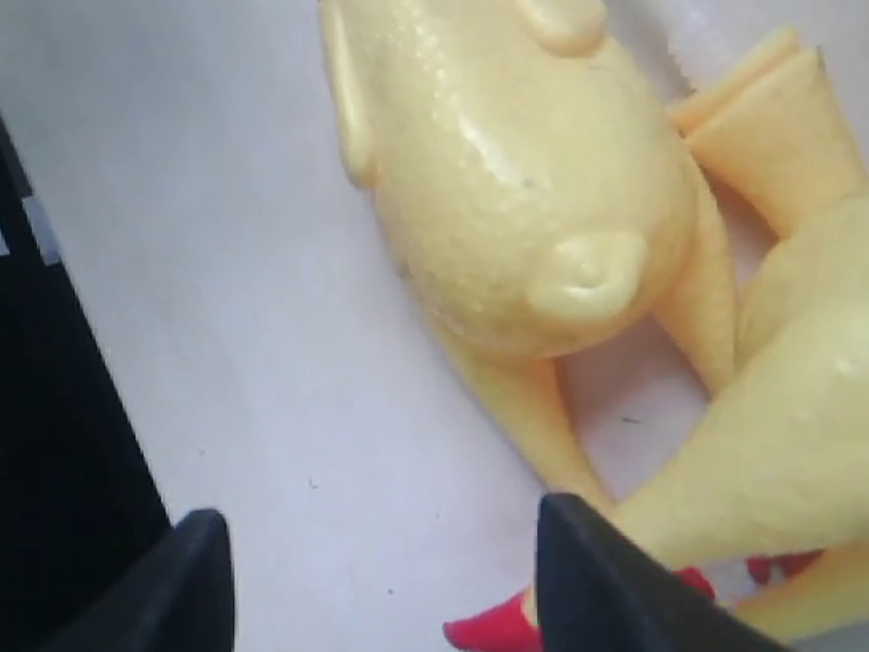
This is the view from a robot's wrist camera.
Measure how far the headless chicken near <504, 192> is from the gripper's fingertips. Use cm.
9.4

